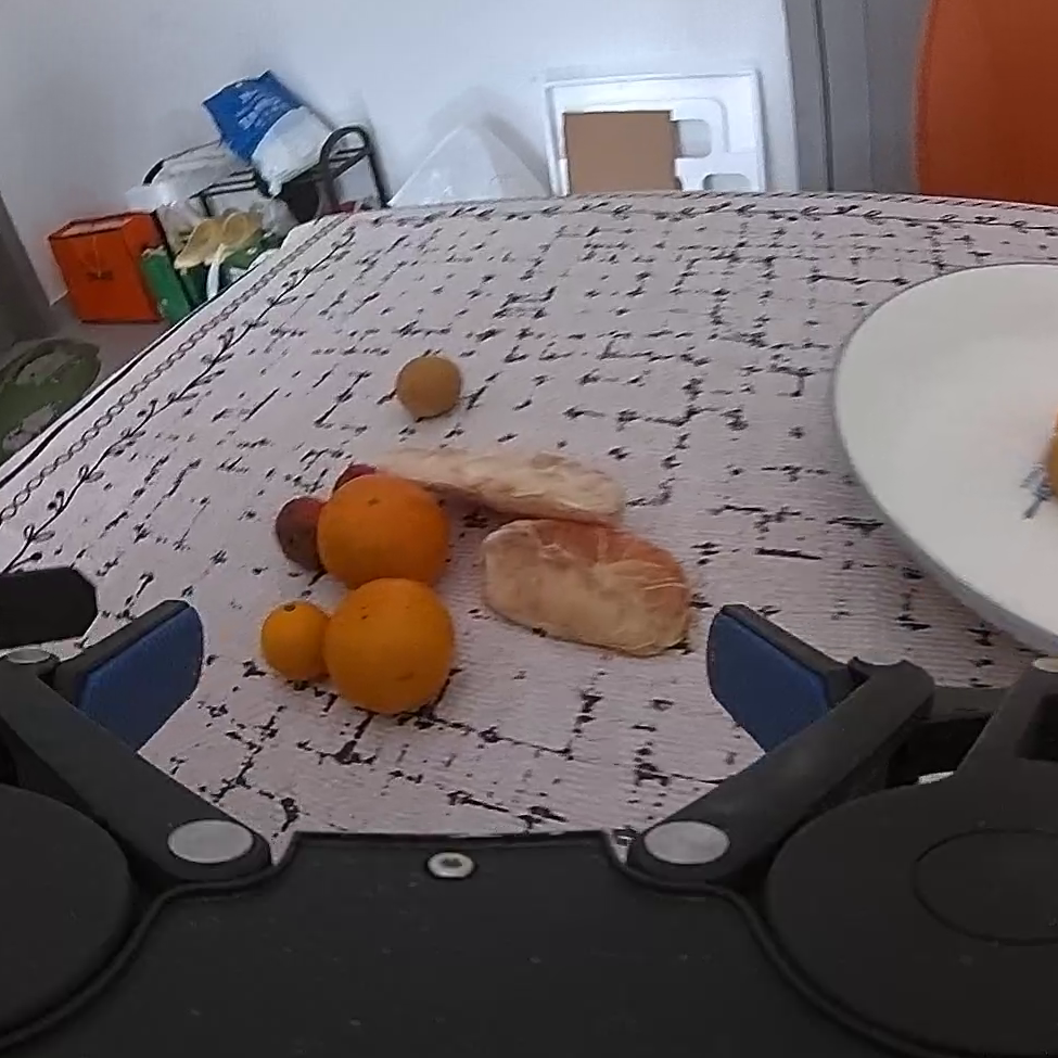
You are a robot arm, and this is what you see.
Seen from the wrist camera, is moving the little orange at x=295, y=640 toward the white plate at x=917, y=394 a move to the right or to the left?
right
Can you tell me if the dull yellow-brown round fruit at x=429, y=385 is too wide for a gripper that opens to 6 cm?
no
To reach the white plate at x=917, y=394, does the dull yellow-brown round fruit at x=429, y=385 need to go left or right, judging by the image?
right
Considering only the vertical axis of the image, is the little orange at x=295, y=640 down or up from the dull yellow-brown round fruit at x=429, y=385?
down
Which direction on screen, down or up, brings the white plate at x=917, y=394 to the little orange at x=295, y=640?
down
